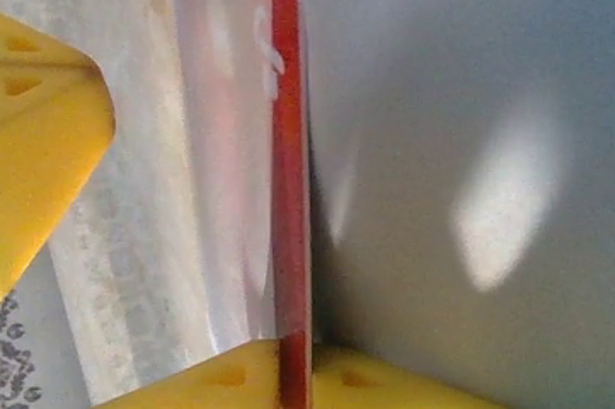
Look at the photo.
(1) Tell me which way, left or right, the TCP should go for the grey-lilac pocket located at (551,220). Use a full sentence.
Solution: Compared with the jaws, the grey-lilac pocket located at (551,220) is off to the right.
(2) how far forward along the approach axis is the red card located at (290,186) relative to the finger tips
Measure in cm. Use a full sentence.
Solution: Projected onto the approach axis, the distance from the fingertips to the red card located at (290,186) comes to 1.2 cm.
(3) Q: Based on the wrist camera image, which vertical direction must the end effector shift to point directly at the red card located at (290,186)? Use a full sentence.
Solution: As shown by the wrist cam, the gripper reaches the red card located at (290,186) in aim by moving up.
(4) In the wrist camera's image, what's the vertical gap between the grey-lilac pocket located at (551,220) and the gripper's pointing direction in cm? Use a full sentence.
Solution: The TCP, moving up or down in the tool frame to center on the grey-lilac pocket located at (551,220), needs to go 3.6 cm up.
